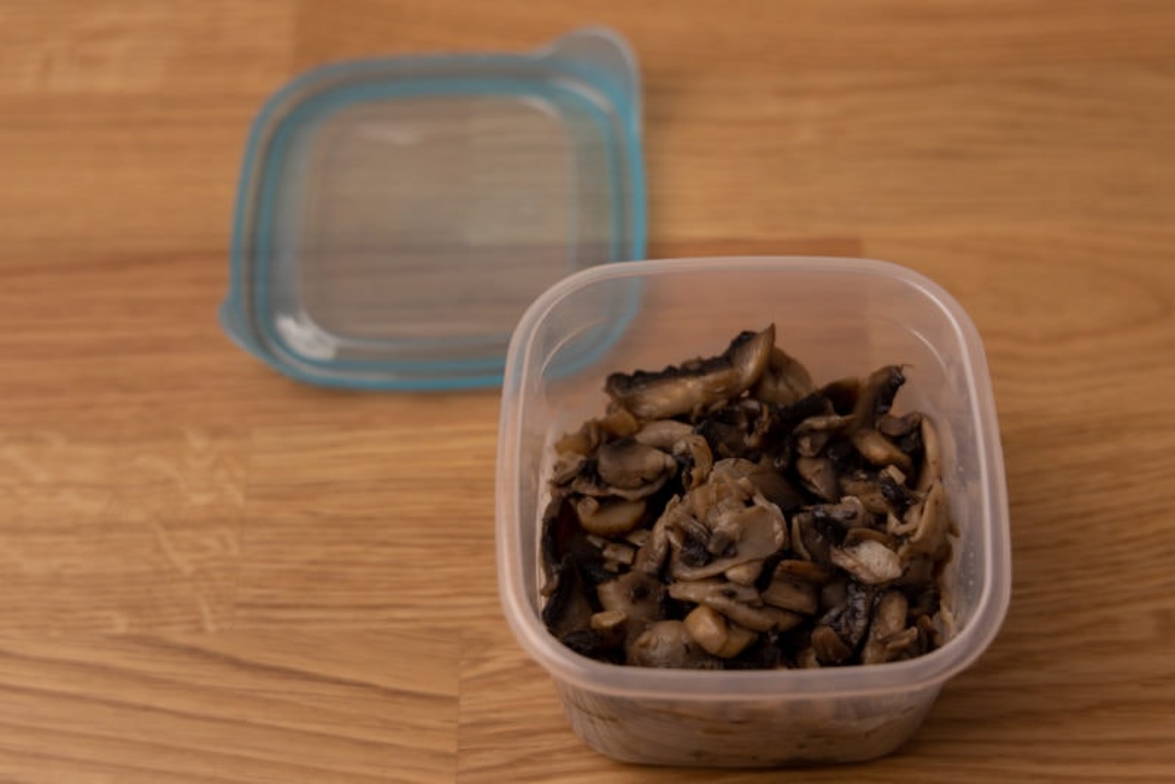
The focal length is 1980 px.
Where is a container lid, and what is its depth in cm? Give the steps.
Location: (432, 207)
Edges: (221, 319), (638, 96)
Apparent size = sqrt((638 - 221)^2 + (319 - 96)^2) = 473 px
Actual size: about 14.7 cm
Distance from the camera = focal length * actual size / apparent size = 1980 * 14.7 / 473 = 61.5 cm
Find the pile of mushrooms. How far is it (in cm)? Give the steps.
Location: (746, 520)
Edges: (544, 523), (946, 514)
Apparent size = sqrt((946 - 544)^2 + (523 - 514)^2) = 402 px
Actual size: about 9.5 cm
Distance from the camera = focal length * actual size / apparent size = 1980 * 9.5 / 402 = 46.8 cm
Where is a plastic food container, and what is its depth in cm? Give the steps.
Location: (832, 350)
Edges: (726, 262), (783, 764)
Apparent size = sqrt((783 - 726)^2 + (764 - 262)^2) = 505 px
Actual size: about 12.3 cm
Distance from the camera = focal length * actual size / apparent size = 1980 * 12.3 / 505 = 48.2 cm
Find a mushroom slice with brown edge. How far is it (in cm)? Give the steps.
Location: (693, 379)
Edges: (617, 403), (770, 354)
Apparent size = sqrt((770 - 617)^2 + (403 - 354)^2) = 161 px
Actual size: about 4.0 cm
Distance from the camera = focal length * actual size / apparent size = 1980 * 4.0 / 161 = 49.2 cm
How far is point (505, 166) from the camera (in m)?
0.626
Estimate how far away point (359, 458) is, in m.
0.550
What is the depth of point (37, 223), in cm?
60.9
